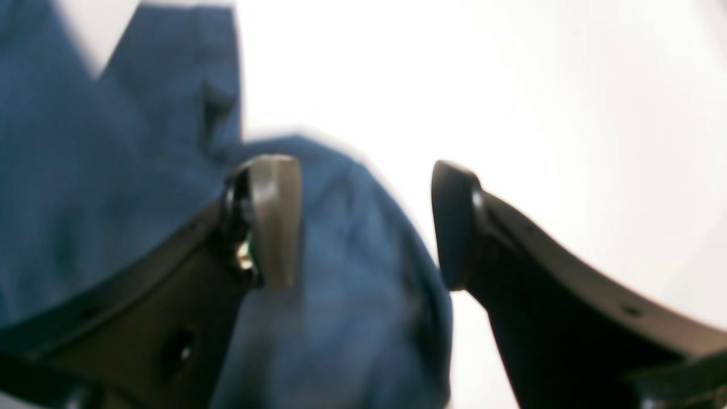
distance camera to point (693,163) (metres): 0.22
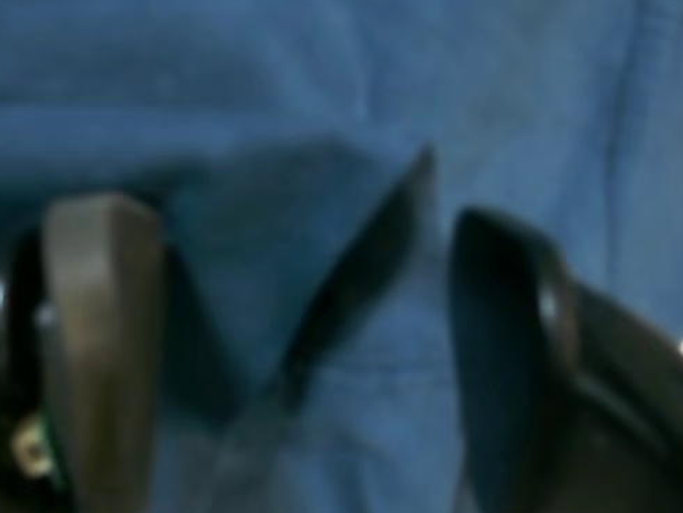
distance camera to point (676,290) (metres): 0.17
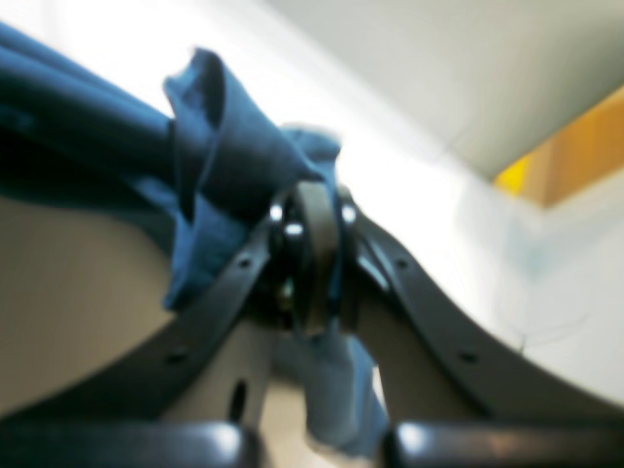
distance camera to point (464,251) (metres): 0.54
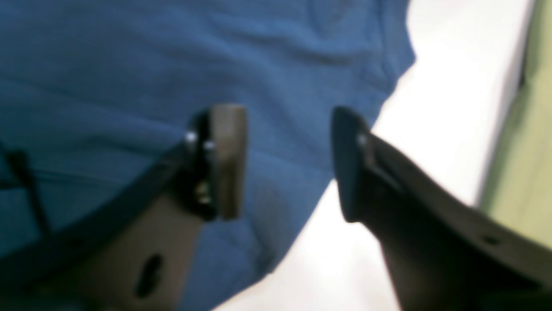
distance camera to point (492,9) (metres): 0.21
